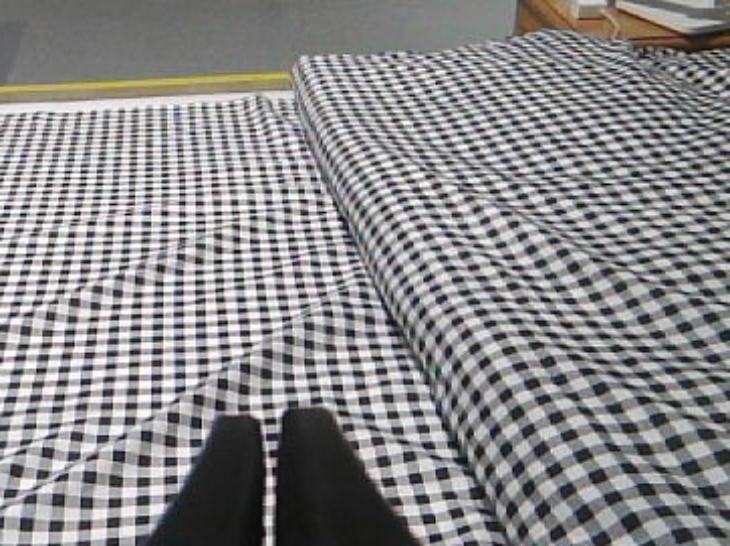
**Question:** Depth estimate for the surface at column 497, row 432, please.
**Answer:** 0.73 meters

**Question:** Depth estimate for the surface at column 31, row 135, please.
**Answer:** 1.36 meters

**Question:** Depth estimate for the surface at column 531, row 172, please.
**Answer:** 1.08 meters

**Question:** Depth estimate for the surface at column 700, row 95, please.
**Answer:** 1.25 meters

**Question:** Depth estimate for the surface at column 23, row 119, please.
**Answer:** 1.41 meters

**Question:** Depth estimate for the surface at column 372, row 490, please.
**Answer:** 0.09 meters

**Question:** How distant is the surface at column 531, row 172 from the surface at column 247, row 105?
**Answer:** 0.55 meters

